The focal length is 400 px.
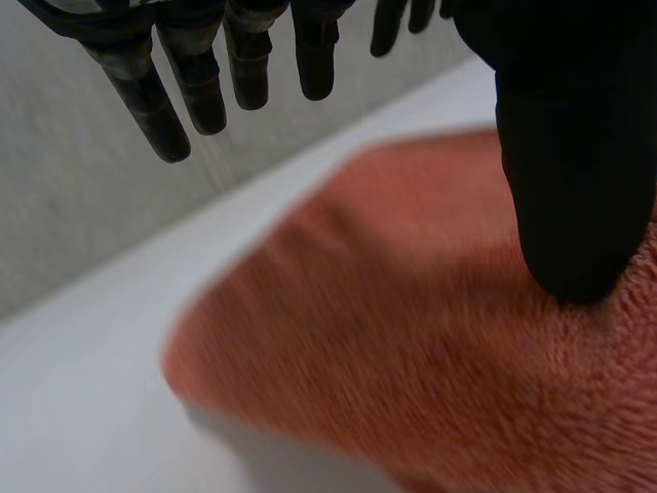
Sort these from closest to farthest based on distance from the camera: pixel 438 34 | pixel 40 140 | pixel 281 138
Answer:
pixel 40 140
pixel 281 138
pixel 438 34

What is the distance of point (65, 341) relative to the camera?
14.99 inches

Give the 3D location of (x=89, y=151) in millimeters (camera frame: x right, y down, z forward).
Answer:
(-321, -132, 535)

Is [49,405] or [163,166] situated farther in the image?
[163,166]

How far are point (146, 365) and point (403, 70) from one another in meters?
0.670

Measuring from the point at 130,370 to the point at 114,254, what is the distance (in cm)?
31.6

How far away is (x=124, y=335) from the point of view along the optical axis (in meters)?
0.357

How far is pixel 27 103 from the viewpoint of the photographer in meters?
0.493

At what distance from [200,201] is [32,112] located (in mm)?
233

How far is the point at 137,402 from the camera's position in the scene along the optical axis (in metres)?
0.281

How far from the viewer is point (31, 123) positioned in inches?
19.64

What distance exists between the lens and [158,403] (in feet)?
0.899

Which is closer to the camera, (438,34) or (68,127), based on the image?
(68,127)

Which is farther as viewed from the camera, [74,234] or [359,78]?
[359,78]

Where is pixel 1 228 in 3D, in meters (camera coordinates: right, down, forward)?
(-0.416, -0.027, 0.506)

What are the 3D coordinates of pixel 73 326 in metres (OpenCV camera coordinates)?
(-0.260, 0.077, 0.405)

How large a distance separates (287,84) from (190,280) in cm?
39.0

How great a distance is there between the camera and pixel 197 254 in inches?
17.93

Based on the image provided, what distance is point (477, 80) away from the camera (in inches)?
26.89

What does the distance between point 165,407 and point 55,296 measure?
1.188ft

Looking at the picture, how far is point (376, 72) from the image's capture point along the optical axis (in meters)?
0.720

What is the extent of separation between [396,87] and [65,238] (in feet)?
1.964

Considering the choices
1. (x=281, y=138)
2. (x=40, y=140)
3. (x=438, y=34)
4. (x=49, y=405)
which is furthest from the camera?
(x=438, y=34)
